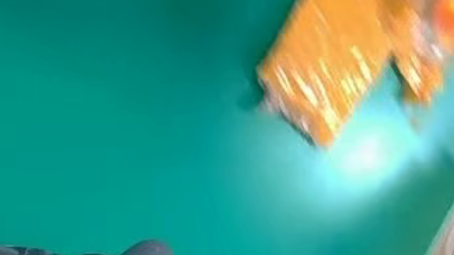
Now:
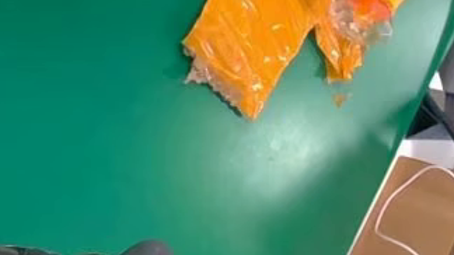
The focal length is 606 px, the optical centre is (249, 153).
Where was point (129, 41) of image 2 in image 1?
[203, 71]
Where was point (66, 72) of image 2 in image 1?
[139, 105]
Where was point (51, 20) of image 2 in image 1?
[125, 54]
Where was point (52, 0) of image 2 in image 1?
[127, 34]
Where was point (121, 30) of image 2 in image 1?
[195, 60]
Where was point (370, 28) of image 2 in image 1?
out of view
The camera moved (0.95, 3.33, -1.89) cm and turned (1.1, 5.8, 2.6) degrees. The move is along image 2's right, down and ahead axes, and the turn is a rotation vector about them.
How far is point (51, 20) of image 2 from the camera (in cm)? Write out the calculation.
Match in image 1: (125, 54)
Lens distortion: small
Without the rotation = (125, 54) rotated by (-1.1, -5.8, -2.6) degrees = (56, 71)
Parallax in y = 71 - 20 = 51 px
Pixels from centre = 71 - 153 = -82 px
Depth = (focal length * move down - pixels from centre * move ahead) / parallax = (606 * 3.33 - (-82) * (-1.89)) / 51 = (2017.98 - 154.98) / 51 = 1863 / 51 = 36.5 cm
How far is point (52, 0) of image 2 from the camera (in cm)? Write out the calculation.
Match in image 1: (127, 34)
Lens distortion: small
Without the rotation = (127, 34) rotated by (-1.1, -5.8, -2.6) degrees = (57, 50)
Parallax in y = 50 - 0 = 50 px
Pixels from centre = 50 - 153 = -103 px
Depth = (focal length * move down - pixels from centre * move ahead) / parallax = (606 * 3.33 - (-103) * (-1.89)) / 50 = (2017.98 - 194.67) / 50 = 1823.31 / 50 = 36.5 cm
